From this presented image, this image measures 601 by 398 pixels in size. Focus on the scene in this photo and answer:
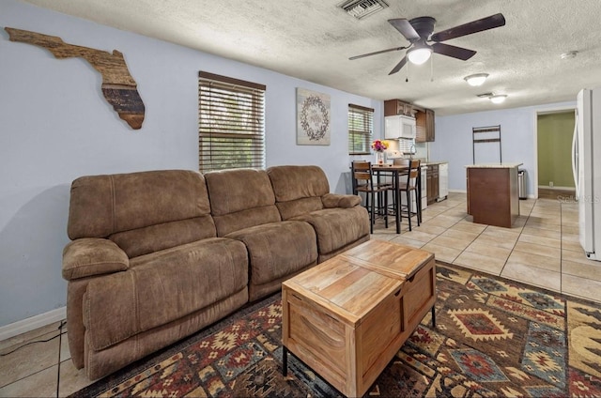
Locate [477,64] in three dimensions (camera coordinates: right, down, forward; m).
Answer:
(2.31, -1.76, 3.52)

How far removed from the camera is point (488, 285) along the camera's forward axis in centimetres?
233

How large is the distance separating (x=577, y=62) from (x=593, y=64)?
1.04 feet

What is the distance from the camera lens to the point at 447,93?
5059 millimetres

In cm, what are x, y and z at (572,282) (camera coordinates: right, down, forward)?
(238, 73, 237)

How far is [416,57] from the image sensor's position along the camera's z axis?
8.04 ft

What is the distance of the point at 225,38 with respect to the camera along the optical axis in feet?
8.41

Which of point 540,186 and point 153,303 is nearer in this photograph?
point 153,303

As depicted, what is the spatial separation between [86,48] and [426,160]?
294 inches

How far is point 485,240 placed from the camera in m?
3.54

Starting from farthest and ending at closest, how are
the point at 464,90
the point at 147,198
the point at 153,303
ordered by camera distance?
1. the point at 464,90
2. the point at 147,198
3. the point at 153,303

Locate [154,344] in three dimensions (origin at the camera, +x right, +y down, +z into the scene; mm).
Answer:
(-857, 857, 1586)

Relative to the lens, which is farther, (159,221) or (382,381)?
(159,221)

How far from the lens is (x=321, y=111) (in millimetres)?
4219

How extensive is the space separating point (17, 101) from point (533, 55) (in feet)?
16.6

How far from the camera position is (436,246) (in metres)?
3.39

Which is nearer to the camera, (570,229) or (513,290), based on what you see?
(513,290)

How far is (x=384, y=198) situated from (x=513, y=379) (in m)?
3.40

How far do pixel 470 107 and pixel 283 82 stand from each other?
5.23 metres

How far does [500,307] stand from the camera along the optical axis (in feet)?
6.58

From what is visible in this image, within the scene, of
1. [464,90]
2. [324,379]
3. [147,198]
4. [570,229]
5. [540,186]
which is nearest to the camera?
[324,379]

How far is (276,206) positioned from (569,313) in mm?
2535

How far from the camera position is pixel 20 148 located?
1.92 m
